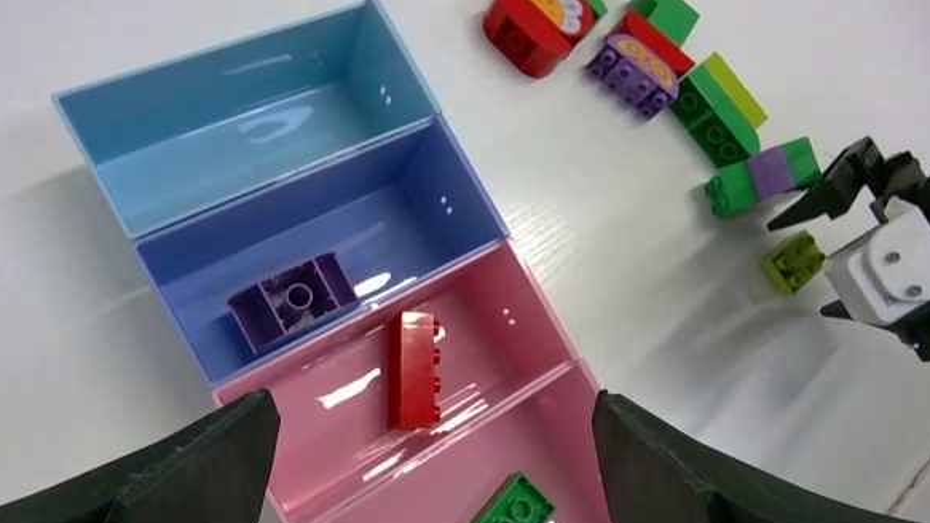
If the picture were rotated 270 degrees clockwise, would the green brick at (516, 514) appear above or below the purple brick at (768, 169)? Below
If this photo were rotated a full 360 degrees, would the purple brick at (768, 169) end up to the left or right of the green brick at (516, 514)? Right
